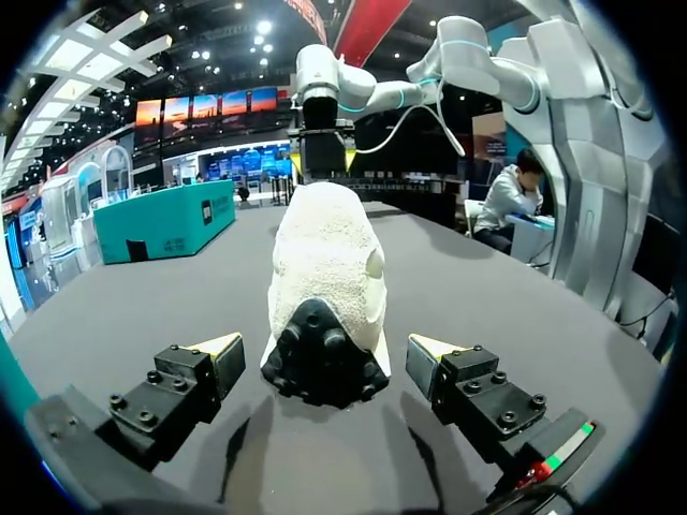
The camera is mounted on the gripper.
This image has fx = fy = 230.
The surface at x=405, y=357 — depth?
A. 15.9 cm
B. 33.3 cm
A. 15.9 cm
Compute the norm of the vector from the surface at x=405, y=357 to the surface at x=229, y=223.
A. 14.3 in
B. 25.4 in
B. 25.4 in
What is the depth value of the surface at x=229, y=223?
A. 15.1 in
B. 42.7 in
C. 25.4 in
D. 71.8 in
C. 25.4 in
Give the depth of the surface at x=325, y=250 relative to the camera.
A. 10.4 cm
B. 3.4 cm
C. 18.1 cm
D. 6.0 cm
A. 10.4 cm
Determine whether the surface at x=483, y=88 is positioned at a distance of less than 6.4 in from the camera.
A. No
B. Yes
A. No
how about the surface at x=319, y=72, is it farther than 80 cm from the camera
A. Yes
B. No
B. No
